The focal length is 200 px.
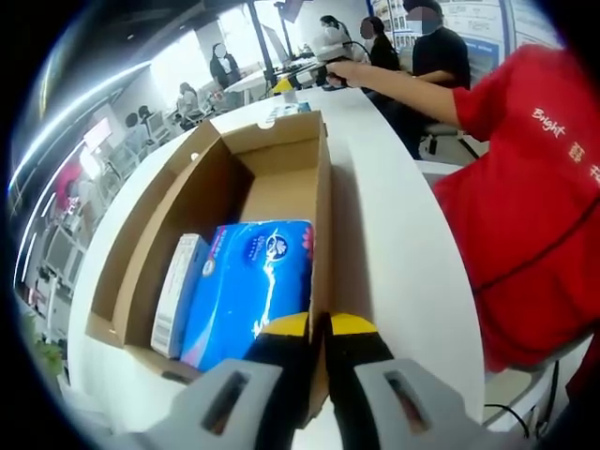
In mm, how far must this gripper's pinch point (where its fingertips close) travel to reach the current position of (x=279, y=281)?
25

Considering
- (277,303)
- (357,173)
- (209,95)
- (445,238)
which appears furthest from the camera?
(209,95)

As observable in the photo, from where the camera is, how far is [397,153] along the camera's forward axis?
28.8 centimetres

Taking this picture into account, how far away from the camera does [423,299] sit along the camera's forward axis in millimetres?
155

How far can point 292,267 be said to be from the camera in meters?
0.140

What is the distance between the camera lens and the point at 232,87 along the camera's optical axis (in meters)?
1.382

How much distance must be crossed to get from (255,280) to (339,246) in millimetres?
105

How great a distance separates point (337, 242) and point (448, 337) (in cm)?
15.4

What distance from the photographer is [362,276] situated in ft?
0.607

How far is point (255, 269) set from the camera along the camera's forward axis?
0.463 feet

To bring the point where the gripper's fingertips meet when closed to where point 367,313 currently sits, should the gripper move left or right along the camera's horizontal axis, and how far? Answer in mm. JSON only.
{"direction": "right", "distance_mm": 53}

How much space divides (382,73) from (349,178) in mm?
278

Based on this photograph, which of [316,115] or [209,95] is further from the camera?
[209,95]

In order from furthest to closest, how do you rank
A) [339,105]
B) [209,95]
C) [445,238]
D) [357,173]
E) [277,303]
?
1. [209,95]
2. [339,105]
3. [357,173]
4. [445,238]
5. [277,303]

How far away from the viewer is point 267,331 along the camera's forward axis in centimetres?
8.5

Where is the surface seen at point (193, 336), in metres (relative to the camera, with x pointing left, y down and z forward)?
(0.093, 0.085, 0.118)

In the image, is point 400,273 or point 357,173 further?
point 357,173

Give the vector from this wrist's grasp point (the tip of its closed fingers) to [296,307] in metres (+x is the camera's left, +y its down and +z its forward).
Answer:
(0.008, 0.003, 0.001)

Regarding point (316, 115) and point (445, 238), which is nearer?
point (445, 238)

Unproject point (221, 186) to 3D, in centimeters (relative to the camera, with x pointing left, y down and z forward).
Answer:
(12.6, -5.8, 25.4)

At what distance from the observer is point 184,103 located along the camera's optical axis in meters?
2.574

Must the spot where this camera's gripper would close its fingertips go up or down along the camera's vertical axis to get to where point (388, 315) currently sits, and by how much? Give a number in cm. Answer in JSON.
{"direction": "down", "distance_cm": 2.8}

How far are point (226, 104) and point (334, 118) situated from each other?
3568 millimetres

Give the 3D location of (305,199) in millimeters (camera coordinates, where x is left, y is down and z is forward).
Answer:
(9, -37, 257)

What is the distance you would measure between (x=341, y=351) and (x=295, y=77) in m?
0.463

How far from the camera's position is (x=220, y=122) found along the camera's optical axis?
0.646 m

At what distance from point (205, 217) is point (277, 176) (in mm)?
131
